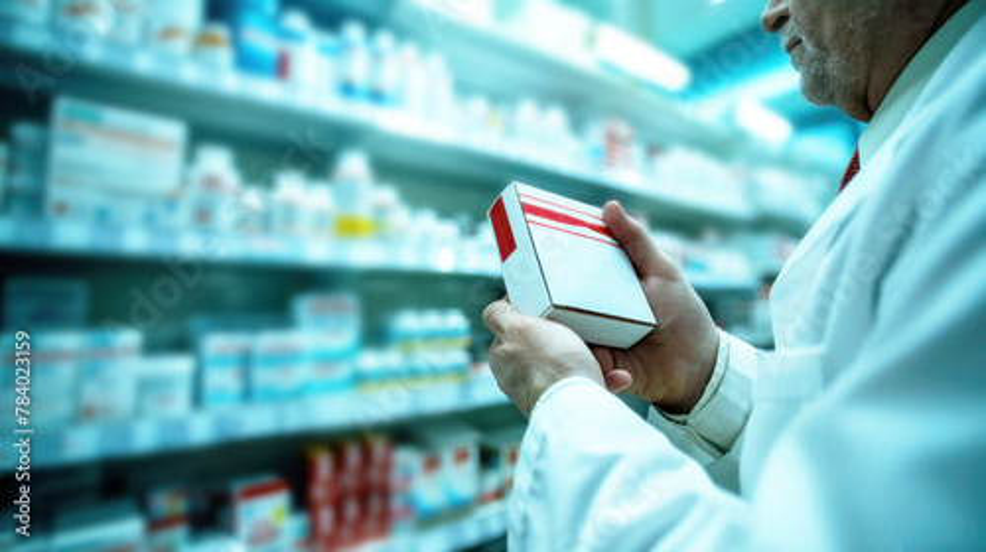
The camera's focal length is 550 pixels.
Judging from the image, the medication box at (568, 267) is about 11 cm long.
A grasp on the medication box at (568, 267) requires a jaw opening of about 7 cm.
